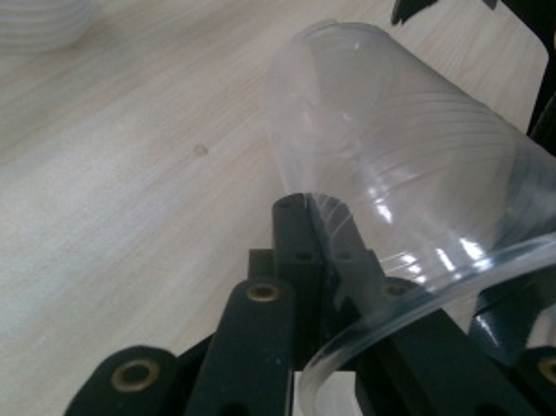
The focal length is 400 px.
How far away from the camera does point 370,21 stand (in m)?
0.28

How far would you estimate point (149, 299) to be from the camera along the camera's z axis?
0.14 m

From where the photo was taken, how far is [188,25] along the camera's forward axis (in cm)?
19.9

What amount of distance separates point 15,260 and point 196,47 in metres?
0.13

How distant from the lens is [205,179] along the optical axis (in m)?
0.17

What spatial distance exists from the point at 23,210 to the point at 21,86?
0.166 ft

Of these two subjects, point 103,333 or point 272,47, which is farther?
point 272,47

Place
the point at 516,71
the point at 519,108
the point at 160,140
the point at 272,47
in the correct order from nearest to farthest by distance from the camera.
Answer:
the point at 160,140, the point at 272,47, the point at 519,108, the point at 516,71

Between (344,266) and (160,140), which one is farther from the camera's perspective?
(160,140)

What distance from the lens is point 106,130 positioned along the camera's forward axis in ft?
0.51

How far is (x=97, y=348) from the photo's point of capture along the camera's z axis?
0.12m

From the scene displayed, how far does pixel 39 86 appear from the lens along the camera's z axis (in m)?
0.15

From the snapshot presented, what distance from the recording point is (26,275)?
4.80 inches

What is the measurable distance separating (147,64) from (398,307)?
0.16 meters

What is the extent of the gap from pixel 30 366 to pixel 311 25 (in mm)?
228

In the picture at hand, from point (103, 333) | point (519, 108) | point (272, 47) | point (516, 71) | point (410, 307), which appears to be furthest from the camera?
point (516, 71)

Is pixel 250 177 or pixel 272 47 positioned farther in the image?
pixel 272 47

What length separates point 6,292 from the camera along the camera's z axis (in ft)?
0.39

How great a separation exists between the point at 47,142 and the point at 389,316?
0.437 ft

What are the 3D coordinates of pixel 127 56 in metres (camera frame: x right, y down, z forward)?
(-0.066, -0.067, 0.174)

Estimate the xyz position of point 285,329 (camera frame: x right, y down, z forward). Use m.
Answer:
(0.001, 0.019, 0.063)

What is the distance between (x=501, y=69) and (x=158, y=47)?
0.30 m

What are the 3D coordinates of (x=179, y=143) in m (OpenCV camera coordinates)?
(-0.041, -0.027, 0.168)
